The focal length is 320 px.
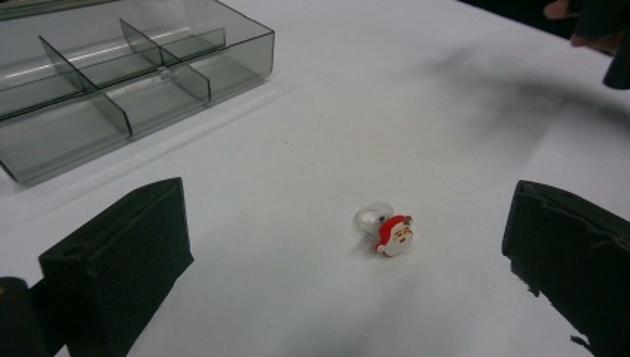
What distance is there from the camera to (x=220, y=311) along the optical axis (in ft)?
0.480

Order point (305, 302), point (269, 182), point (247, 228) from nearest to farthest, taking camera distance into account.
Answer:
1. point (305, 302)
2. point (247, 228)
3. point (269, 182)

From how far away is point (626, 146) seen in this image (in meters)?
0.279

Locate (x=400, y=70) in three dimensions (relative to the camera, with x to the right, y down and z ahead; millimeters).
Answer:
(84, -107, 318)

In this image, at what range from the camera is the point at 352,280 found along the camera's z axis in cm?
16.5

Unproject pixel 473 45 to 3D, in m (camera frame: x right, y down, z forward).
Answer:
(0.188, -0.159, 0.382)

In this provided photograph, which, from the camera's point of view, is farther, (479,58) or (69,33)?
(479,58)

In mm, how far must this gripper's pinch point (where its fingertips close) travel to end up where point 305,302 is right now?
67

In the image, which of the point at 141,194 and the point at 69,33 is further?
the point at 69,33

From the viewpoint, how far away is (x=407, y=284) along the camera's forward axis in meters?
0.167

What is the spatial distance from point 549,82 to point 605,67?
4.52 inches

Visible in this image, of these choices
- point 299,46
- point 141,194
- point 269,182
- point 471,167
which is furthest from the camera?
point 299,46

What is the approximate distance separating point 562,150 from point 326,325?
246 mm

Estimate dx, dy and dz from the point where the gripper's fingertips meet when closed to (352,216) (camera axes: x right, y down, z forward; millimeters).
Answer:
(13, 15, 78)

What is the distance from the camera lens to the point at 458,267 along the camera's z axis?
0.583ft

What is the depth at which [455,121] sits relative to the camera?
272 millimetres

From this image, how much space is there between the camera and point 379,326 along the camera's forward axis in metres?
0.151

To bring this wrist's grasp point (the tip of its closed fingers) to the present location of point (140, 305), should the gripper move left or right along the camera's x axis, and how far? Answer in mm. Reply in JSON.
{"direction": "left", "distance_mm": 46}

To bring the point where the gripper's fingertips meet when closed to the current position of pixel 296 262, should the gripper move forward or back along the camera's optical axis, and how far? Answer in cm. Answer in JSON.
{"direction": "forward", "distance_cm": 5.4}

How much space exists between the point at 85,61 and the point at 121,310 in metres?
0.269

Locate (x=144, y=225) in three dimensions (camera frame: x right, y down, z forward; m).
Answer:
(-0.036, 0.010, 0.068)

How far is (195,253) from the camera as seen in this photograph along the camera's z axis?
163 millimetres

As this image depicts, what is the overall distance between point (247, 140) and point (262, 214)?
0.208ft

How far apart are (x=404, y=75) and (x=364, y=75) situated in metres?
0.042

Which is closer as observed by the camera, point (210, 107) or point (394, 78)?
point (210, 107)

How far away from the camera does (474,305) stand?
16.4 centimetres

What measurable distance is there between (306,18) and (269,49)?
0.155 metres
